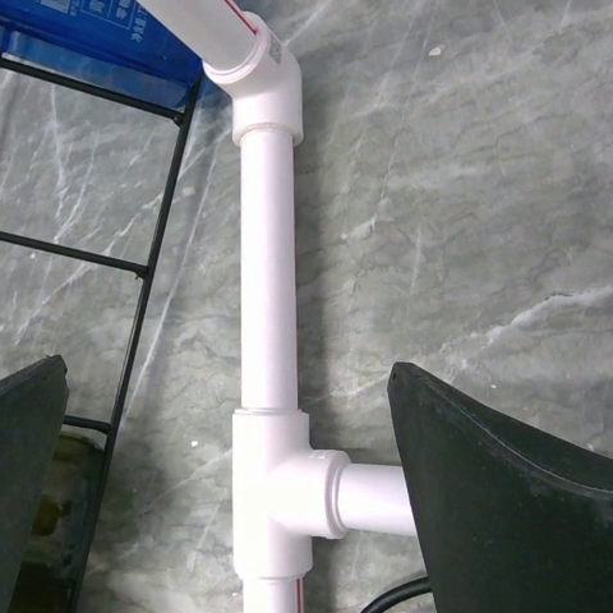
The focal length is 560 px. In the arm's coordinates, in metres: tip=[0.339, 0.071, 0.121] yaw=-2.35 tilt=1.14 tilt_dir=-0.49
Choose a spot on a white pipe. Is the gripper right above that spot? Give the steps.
White pipe: at (373, 494)
Spot straight below the gripper: (369, 387)
Gap right in the picture ≈ 0.010 m
Gap up in the picture ≈ -0.041 m
Picture right, in the arm's axes = (cos(yaw), sin(yaw)) = (cos(-2.35), sin(-2.35)) = (-0.703, -0.711)
Picture up, in the arm's axes = (-sin(yaw), cos(yaw)) = (0.711, -0.703)
Move = gap right × picture right + gap up × picture up = 0.010 × (-0.703, -0.711) + (-0.041) × (0.711, -0.703) = (-0.036, 0.022) m
Goal = tip + move = (0.339, 0.071) + (-0.036, 0.022) = (0.303, 0.093) m
Distance to move = √((-0.036)² + 0.022²) = 0.042 m
Lined up (within 0.02 m)? 0.042 ≥ 0.02, so no
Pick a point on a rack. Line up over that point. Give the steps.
Rack: at (143, 271)
Spot straight below the gripper: (369, 387)
Gap right in the picture ≈ -0.114 m
Gap up in the picture ≈ 0.063 m
Picture right, in the arm's axes = (cos(yaw), sin(yaw)) = (cos(-2.35), sin(-2.35)) = (-0.703, -0.711)
Picture up, in the arm's axes = (-sin(yaw), cos(yaw)) = (0.711, -0.703)
Move = gap right × picture right + gap up × picture up = -0.114 × (-0.703, -0.711) + 0.063 × (0.711, -0.703) = (0.125, 0.037) m
Goal = tip + move = (0.339, 0.071) + (0.125, 0.037) = (0.464, 0.108) m
Distance to move = √(0.125² + 0.037²) = 0.130 m
Lined up before the move (within 0.02 m)? 0.130 ≥ 0.02, so no
